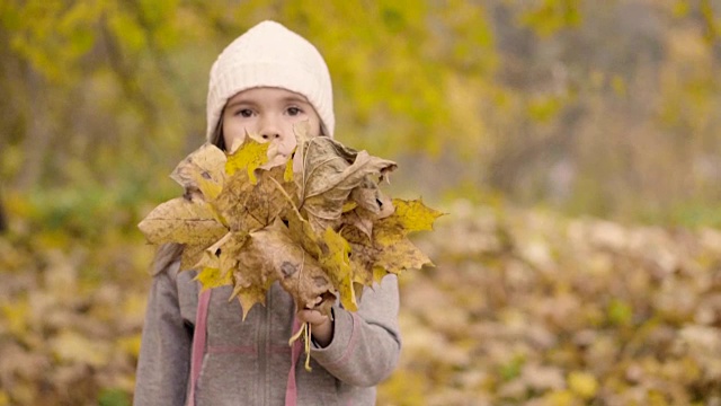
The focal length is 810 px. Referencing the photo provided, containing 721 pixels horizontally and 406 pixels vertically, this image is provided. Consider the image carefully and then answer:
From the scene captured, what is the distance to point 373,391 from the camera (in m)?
2.29

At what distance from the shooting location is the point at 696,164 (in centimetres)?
1988

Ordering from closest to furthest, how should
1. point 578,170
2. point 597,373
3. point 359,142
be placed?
point 597,373 < point 359,142 < point 578,170

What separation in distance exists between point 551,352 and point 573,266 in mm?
1605

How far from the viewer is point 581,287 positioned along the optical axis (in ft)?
18.6

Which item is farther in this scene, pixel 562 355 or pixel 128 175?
pixel 128 175

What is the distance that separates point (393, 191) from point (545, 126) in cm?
408

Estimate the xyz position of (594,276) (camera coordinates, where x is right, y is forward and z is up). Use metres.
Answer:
(1.68, 5.83, -0.53)

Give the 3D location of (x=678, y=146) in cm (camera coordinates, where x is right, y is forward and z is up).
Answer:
(763, 1941, 136)

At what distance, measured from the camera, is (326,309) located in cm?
162

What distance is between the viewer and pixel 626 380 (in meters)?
4.13

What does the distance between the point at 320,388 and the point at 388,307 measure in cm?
28

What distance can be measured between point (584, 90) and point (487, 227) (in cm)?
260

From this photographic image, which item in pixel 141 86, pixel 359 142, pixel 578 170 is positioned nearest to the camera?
pixel 141 86

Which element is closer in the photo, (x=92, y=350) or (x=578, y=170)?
(x=92, y=350)

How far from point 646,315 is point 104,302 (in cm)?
354

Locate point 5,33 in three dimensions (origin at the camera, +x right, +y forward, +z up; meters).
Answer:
(-2.62, 5.96, 1.25)

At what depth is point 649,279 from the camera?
5.47 meters

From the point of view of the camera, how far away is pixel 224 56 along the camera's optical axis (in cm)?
239

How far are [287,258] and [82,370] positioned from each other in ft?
10.0

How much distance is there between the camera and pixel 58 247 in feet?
24.1

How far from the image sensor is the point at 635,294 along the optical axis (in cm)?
518

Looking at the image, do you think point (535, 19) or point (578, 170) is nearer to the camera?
point (535, 19)
